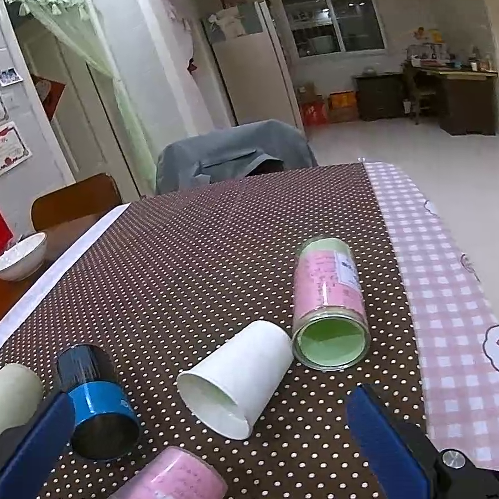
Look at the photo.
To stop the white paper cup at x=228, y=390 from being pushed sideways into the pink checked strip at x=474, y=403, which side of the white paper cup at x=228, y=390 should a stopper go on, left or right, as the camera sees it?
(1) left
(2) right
(2)
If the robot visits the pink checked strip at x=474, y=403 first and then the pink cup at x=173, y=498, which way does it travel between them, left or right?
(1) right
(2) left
(2)
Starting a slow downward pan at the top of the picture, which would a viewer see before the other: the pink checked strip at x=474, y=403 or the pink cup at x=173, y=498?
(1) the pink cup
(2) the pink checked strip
(2)
